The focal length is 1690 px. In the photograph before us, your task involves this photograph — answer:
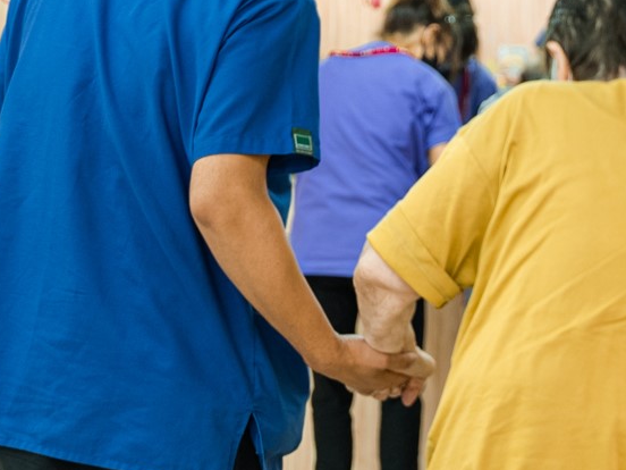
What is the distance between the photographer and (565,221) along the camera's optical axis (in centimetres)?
179

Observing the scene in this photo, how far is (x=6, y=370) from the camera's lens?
1.79 metres

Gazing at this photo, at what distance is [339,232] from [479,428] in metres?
2.75

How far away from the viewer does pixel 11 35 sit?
190 centimetres

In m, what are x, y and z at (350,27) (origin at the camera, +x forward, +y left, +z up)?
(5.29, -0.12, 0.64)

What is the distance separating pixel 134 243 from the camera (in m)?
1.75

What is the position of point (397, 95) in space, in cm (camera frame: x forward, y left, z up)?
(458, -23, 38)

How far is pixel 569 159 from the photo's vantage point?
5.92 feet

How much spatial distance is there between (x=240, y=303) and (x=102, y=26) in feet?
1.05

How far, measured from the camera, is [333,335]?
1.86 metres

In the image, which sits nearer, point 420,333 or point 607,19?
point 607,19

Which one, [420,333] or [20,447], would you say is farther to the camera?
[420,333]

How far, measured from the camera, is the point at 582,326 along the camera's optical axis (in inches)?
70.1

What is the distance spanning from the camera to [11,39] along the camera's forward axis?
1.90 meters

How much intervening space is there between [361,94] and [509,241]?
280cm

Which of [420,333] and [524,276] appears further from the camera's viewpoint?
[420,333]

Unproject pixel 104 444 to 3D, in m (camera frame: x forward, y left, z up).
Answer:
(1.73, 0.21, -0.21)

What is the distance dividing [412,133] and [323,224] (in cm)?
35

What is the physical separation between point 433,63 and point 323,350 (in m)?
3.09

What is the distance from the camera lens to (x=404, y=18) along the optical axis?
15.6 feet

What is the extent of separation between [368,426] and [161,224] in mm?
3590
